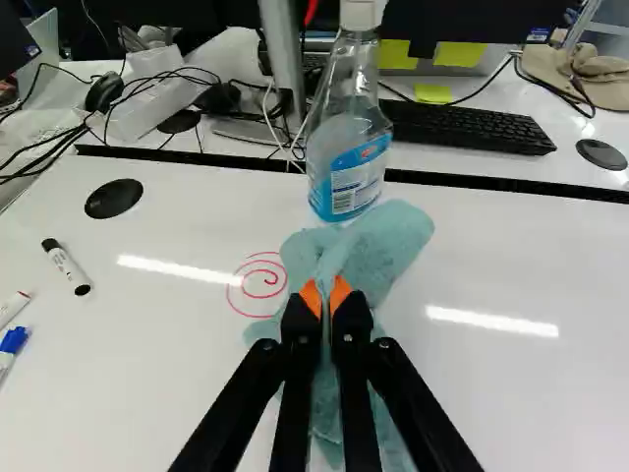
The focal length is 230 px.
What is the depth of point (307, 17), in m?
0.312
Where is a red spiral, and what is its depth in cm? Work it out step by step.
Position in the image: (260, 285)
Edge pixels: (243, 314), (274, 252)
Apparent span = sqrt((274 - 243)^2 + (314 - 252)^2) = 69 px
Physical span ≈ 8.5 cm
Depth = focal length * physical span / apparent span = 230 * 8.5 / 69 = 28.3 cm
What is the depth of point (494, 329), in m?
0.246
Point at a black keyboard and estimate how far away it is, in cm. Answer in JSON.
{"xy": [467, 126], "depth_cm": 40.7}
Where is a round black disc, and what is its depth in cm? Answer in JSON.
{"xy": [113, 199], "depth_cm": 36.6}
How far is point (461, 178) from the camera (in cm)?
38.2
